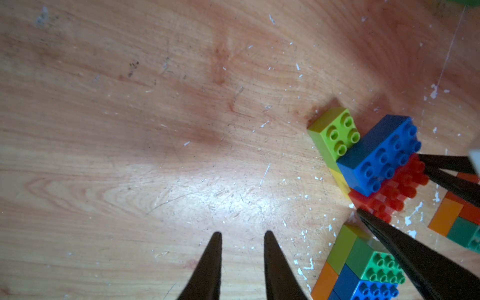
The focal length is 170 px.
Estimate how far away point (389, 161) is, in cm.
14.8
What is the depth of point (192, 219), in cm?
14.8
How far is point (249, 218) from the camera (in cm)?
16.3
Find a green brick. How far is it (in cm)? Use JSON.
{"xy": [370, 261], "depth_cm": 16.5}
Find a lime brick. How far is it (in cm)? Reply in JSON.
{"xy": [349, 233], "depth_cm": 19.0}
